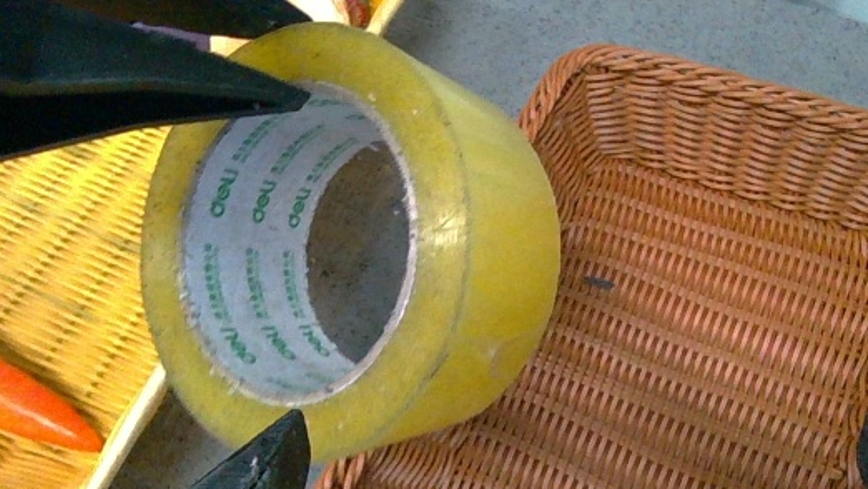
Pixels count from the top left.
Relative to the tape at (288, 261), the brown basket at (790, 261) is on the right in the image.
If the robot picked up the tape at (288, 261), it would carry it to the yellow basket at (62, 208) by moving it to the left in the frame.
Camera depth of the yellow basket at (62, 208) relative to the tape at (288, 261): farther.
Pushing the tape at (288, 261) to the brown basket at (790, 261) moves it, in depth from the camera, farther
